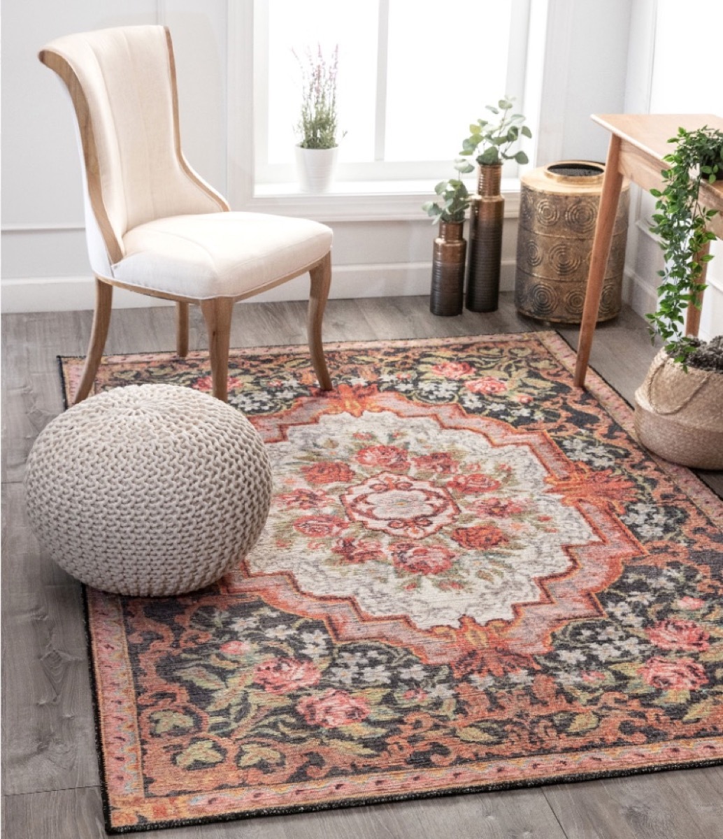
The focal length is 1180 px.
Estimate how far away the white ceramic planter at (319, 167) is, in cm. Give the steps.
Endpoints: (316, 148), (316, 193)
True size ≈ 15.3 cm
Apparent size = 193 - 148 = 45 px
Distance from the camera = focal length * true size / apparent size = 1180 * 15.3 / 45 = 401.2 cm
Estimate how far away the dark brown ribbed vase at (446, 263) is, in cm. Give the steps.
Endpoints: (451, 222), (446, 317)
True size ≈ 32.3 cm
Apparent size = sqrt((451 - 446)^2 + (317 - 222)^2) = 95 px
Distance from the camera = focal length * true size / apparent size = 1180 * 32.3 / 95 = 401.2 cm
